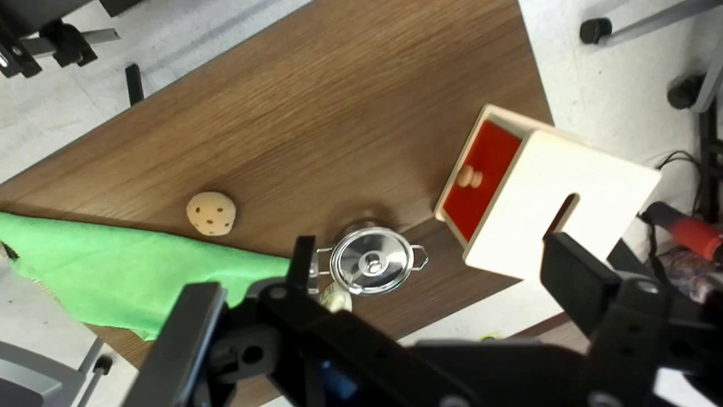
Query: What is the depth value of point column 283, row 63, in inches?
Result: 16.6 inches
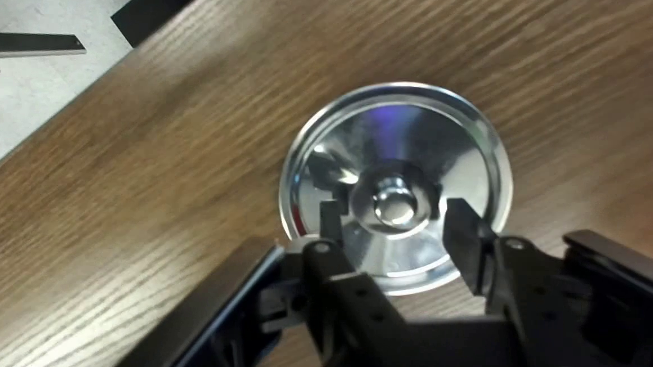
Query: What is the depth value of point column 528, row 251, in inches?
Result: 4.9 inches
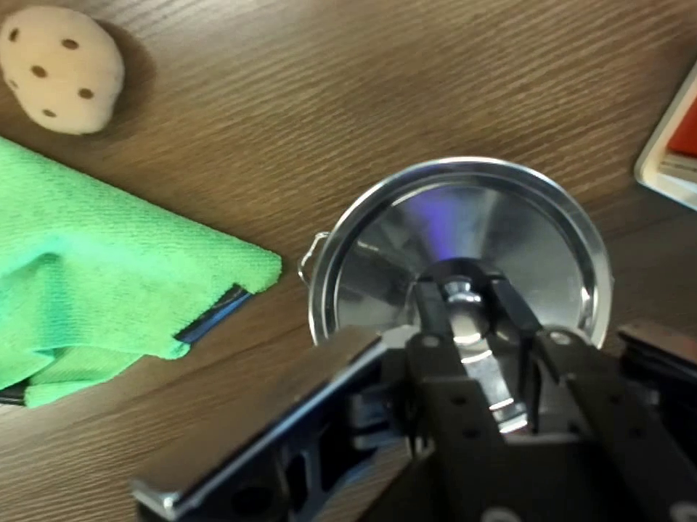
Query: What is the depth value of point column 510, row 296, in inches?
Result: 6.2 inches
